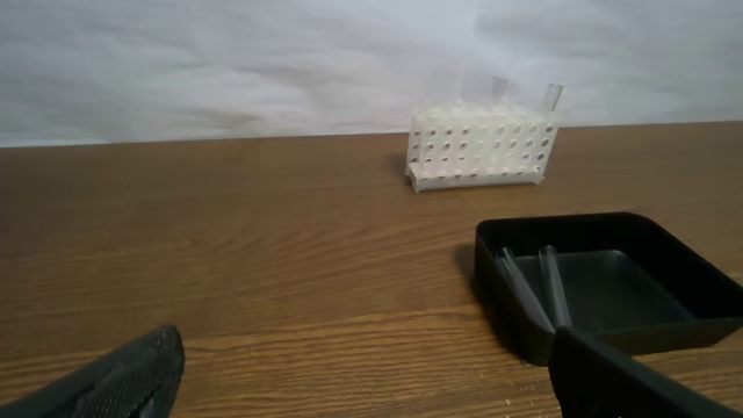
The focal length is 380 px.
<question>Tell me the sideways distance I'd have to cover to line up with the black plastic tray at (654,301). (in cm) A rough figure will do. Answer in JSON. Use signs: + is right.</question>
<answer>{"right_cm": 25}</answer>
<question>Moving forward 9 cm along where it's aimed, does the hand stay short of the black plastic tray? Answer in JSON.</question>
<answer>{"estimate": true}</answer>
